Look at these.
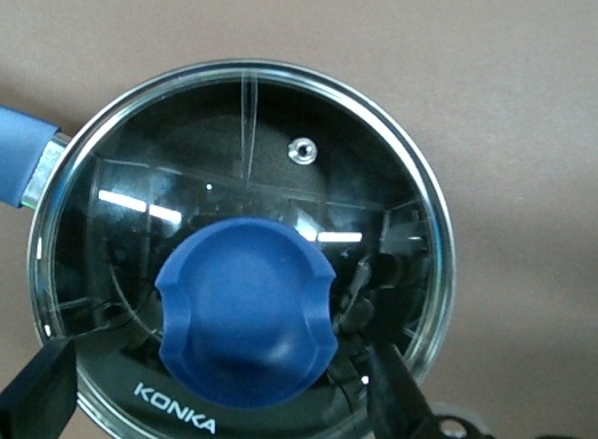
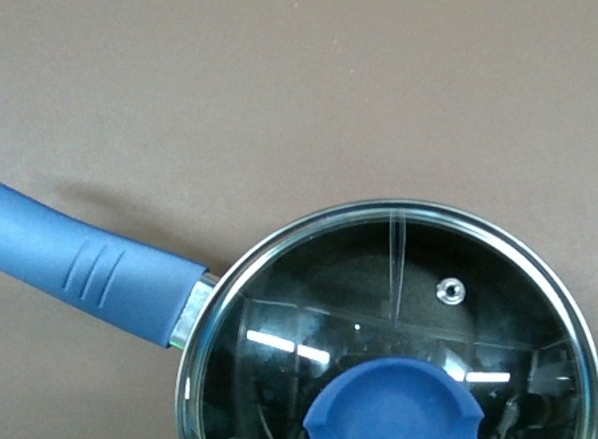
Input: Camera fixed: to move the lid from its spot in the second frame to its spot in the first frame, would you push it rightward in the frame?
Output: No.
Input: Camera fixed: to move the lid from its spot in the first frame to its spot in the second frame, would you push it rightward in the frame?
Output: Yes.
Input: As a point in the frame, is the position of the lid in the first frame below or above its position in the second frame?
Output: Above.
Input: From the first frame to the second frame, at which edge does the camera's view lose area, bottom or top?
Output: Bottom.
